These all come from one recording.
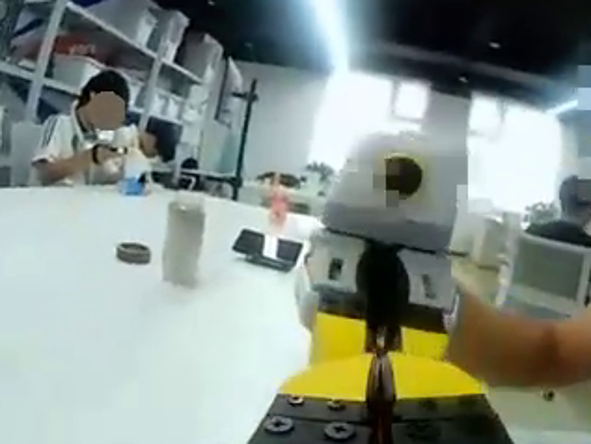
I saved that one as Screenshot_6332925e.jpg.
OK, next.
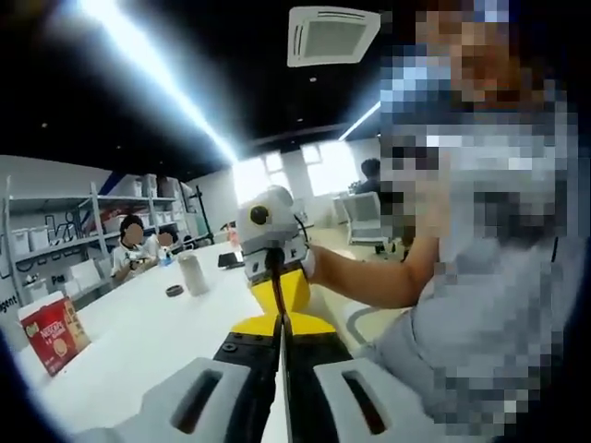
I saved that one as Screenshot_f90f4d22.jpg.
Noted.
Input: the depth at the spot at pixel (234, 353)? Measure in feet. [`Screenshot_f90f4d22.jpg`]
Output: 0.2ft
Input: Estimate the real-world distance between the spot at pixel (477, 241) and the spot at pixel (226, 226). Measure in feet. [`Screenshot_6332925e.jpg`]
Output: 12.2ft
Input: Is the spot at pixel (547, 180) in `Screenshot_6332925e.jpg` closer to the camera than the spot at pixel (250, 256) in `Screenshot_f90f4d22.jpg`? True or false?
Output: false
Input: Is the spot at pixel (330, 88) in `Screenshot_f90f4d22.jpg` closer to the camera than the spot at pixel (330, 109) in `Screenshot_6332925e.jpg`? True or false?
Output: true
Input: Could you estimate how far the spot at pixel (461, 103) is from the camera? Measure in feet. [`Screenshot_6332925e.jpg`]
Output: 14.1ft
